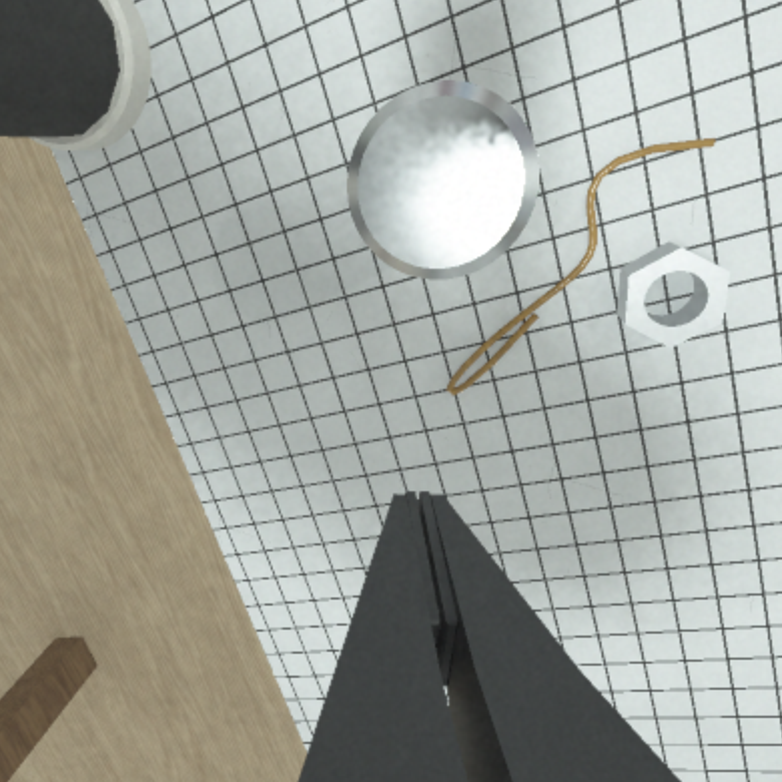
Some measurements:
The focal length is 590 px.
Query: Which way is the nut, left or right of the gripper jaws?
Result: right
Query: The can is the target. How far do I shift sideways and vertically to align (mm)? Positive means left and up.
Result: -11, 63
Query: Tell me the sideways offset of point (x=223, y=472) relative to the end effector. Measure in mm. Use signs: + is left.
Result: 87
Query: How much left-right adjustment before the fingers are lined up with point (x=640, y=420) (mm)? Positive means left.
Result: -139
